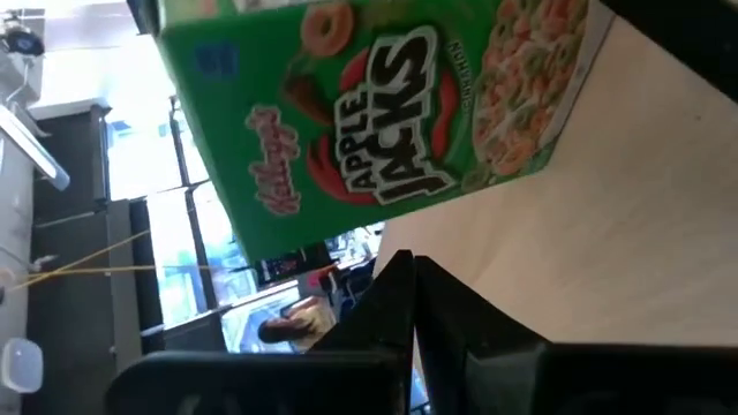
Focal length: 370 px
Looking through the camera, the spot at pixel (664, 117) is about 10.4 cm away.
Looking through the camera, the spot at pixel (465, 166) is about 11.6 cm away.
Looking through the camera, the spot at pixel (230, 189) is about 8.2 cm away.
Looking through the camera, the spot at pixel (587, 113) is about 12.5 cm away.
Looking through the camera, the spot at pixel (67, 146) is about 316.7 cm away.
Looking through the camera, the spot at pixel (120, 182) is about 319.9 cm away.
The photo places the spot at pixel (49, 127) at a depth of 318.9 cm.
